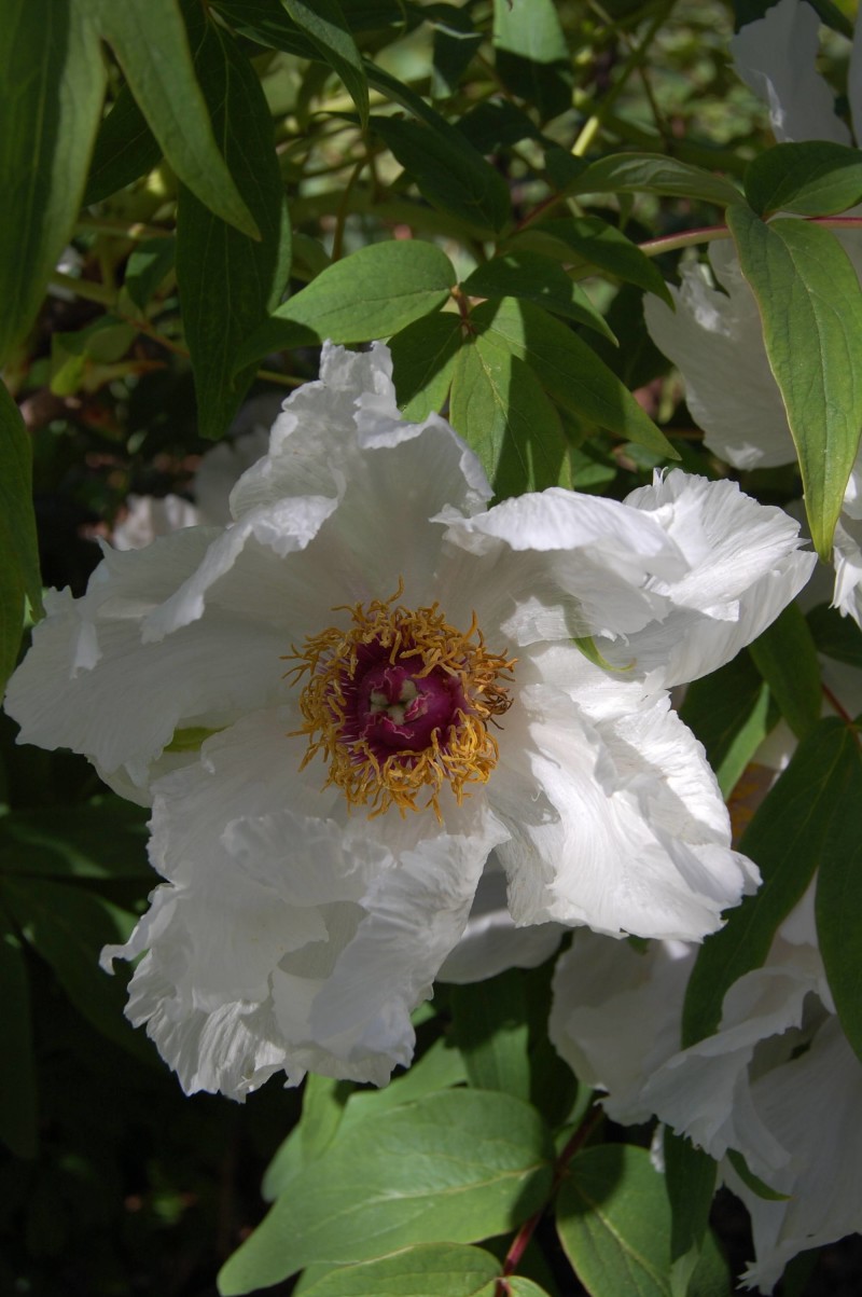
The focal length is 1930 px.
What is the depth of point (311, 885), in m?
0.410
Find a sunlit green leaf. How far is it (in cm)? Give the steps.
Position in the image: (359, 299)
Opposite edges: (240, 350), (450, 262)
Size in the image = √((450 − 240)² + (350 − 262)²) = 228 px
True size ≈ 4.9 cm
Depth = focal length × true size / size in the image = 1930 × 4.9 / 228 = 41.5 cm
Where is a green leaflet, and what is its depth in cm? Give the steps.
Position in the image: (783, 866)
Opposite edges: (684, 1047), (850, 730)
Size in the image = √((850 − 684)² + (1047 − 730)²) = 358 px
True size ≈ 8.4 cm
Depth = focal length × true size / size in the image = 1930 × 8.4 / 358 = 45.3 cm
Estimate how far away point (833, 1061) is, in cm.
48.9
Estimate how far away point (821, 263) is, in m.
0.409
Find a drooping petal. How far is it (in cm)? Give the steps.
Position in the image: (613, 818)
Opposite edges: (517, 713), (712, 930)
Size in the image = √((712 − 517)² + (930 − 713)²) = 292 px
True size ≈ 6.2 cm
Depth = focal length × true size / size in the image = 1930 × 6.2 / 292 = 41.0 cm
